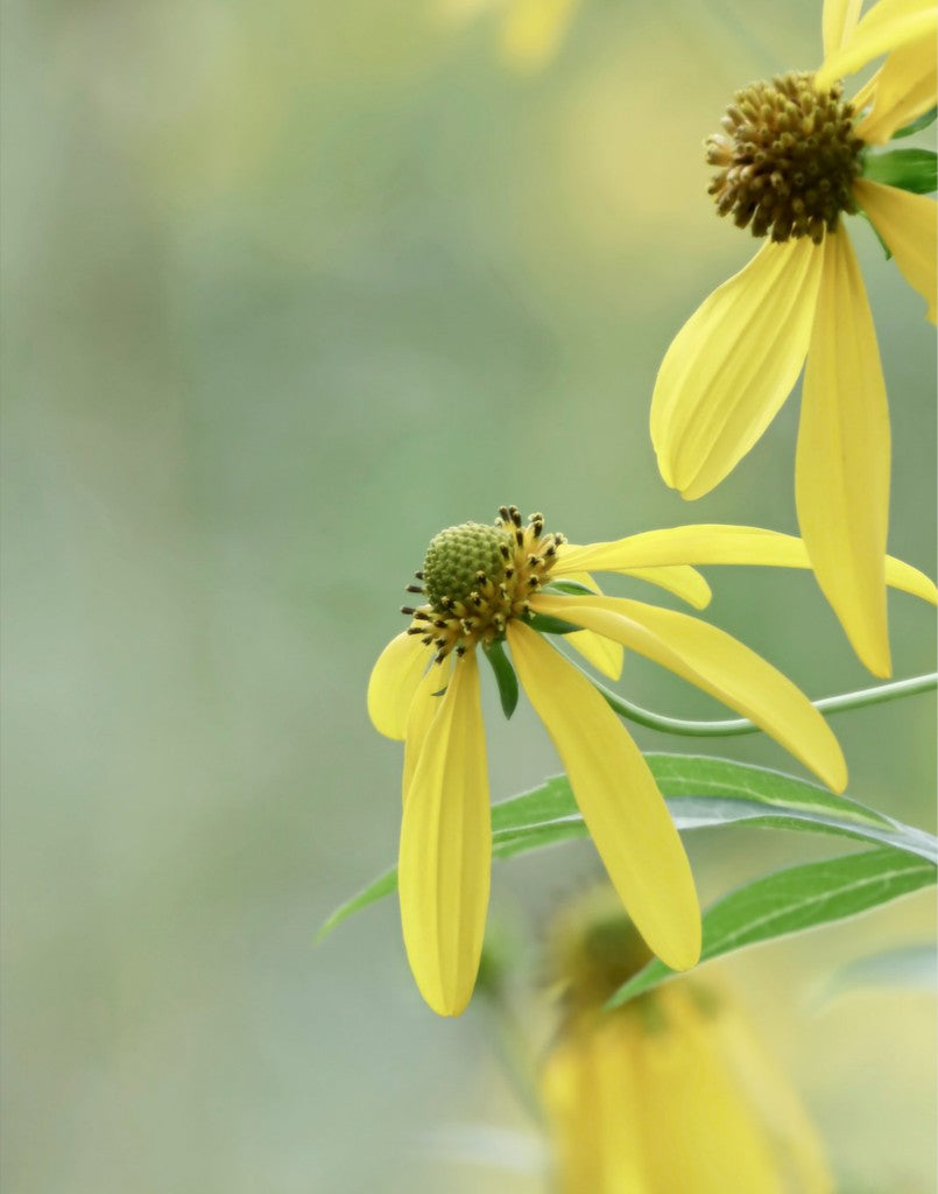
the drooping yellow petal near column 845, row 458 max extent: 4 centimetres
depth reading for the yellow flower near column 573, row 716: 21 centimetres
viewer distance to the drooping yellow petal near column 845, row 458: 18 centimetres
